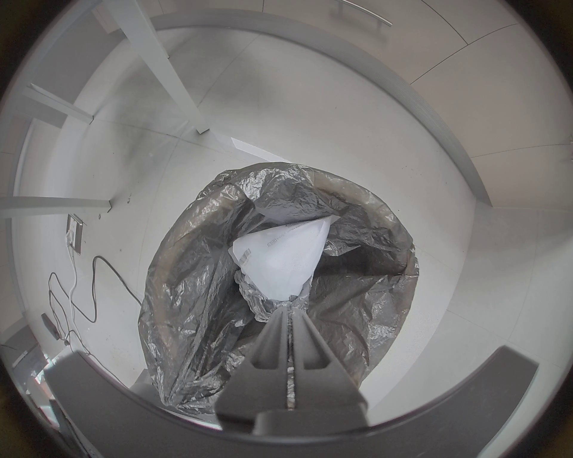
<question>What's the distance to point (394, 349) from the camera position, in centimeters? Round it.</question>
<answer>43 centimeters.</answer>
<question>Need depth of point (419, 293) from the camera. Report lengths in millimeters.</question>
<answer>435 millimeters.</answer>
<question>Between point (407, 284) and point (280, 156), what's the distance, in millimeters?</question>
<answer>327 millimeters.</answer>
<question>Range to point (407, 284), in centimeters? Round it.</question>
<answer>11 centimeters.</answer>
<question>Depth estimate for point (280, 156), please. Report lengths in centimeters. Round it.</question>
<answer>33 centimeters.</answer>
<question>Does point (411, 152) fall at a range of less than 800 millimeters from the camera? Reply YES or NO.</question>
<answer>YES.</answer>
